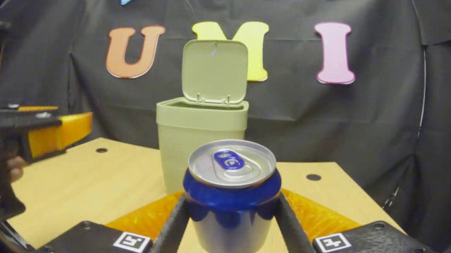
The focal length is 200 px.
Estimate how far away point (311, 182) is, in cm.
59.4
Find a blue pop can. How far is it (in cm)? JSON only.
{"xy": [231, 179], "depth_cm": 10.3}
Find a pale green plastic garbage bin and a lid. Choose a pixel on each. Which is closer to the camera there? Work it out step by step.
Pale green plastic garbage bin: at (200, 118), depth ≈ 39.9 cm
Lid: at (215, 58), depth ≈ 56.1 cm
Depths: 39.9 < 56.1
Closer: pale green plastic garbage bin
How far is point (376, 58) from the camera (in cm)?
68.3
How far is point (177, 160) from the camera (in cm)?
42.2
